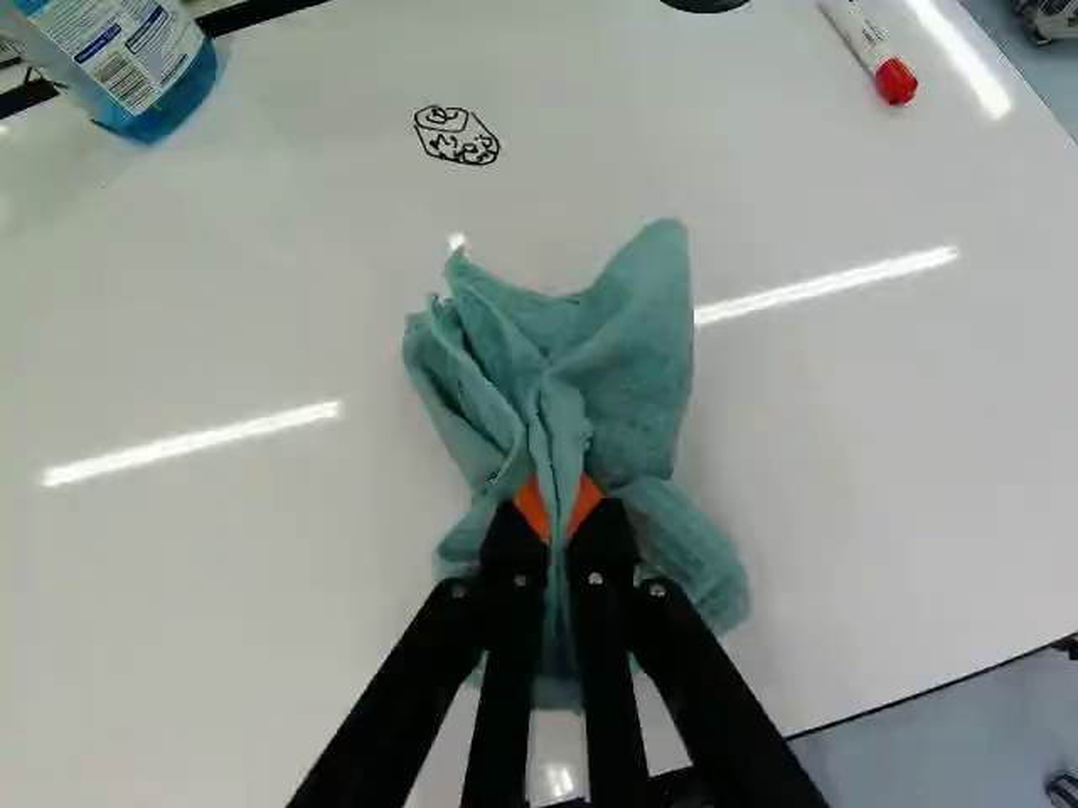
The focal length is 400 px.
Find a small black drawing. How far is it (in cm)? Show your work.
Position in the image: (455, 135)
Edge pixels: (414, 130), (498, 141)
Size in pixels = √((498 − 414)² + (141 − 130)²) = 85 px
Actual size ≈ 6.4 cm
Distance from the camera = focal length × actual size ÷ size in pixels = 400 × 6.4 ÷ 85 = 30.1 cm
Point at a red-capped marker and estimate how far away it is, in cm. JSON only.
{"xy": [866, 41], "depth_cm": 27.1}
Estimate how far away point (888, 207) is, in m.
0.251
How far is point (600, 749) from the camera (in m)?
0.084
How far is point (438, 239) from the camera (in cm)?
26.7
